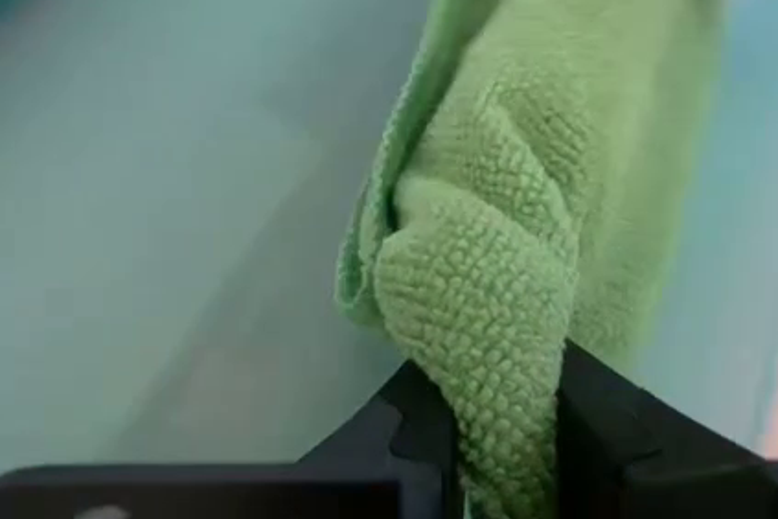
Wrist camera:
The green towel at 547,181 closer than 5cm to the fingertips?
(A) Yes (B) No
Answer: A
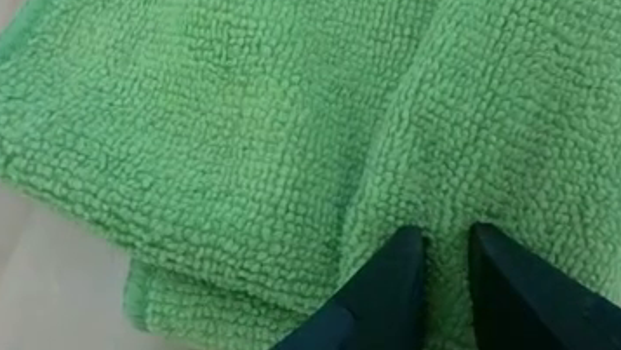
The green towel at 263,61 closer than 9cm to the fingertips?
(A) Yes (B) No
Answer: A
